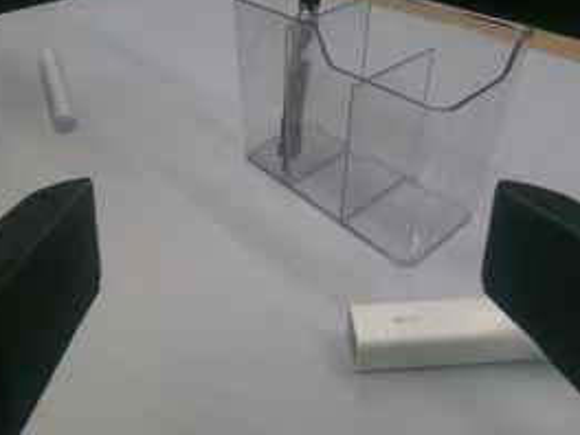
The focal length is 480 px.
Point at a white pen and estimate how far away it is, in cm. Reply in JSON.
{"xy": [53, 77], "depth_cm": 38.9}
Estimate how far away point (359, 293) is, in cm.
21.6
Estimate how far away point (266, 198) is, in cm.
27.2
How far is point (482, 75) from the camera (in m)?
0.213
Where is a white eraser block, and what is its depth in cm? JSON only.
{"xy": [447, 330], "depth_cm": 17.5}
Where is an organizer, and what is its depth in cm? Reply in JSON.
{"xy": [374, 137], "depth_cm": 20.2}
